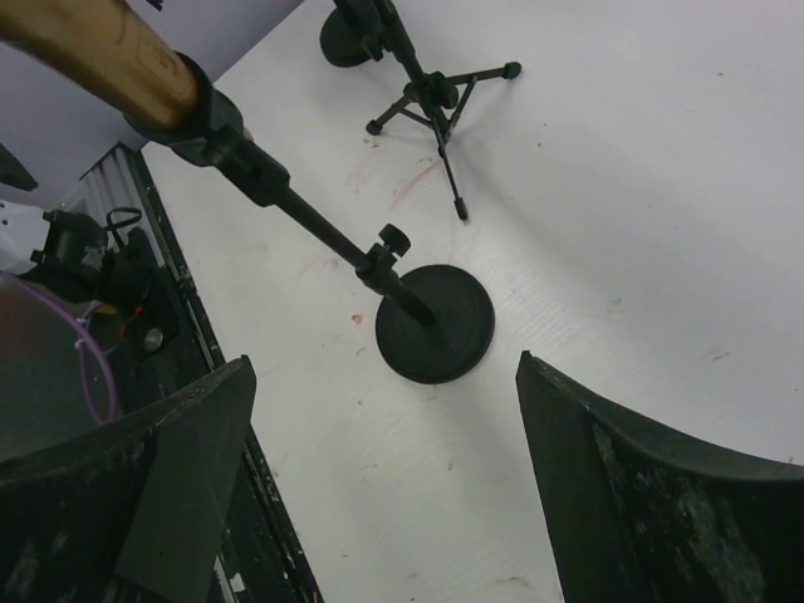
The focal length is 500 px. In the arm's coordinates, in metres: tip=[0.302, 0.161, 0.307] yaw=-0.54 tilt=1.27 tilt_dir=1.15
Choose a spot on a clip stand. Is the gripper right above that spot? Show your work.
Clip stand: pixel (436, 310)
Where the gripper would land: (531, 450)
Gap right in the image ≈ -0.074 m
Gap up in the image ≈ 0.128 m
Image right, in the arm's axes = (cos(yaw), sin(yaw)) = (cos(-0.54), sin(-0.54)) = (0.858, -0.514)
Image up, in the arm's axes = (-sin(yaw), cos(yaw)) = (0.514, 0.858)
Move = gap right × image right + gap up × image up = -0.074 × (0.858, -0.514) + 0.128 × (0.514, 0.858) = (0.002, 0.148) m
Target = tip + move = (0.302, 0.161) + (0.002, 0.148) = (0.304, 0.309) m
Length of the move = √(0.002² + 0.148²) = 0.148 m
Lined up (within 0.02 m)? 0.148 ≥ 0.02, so no
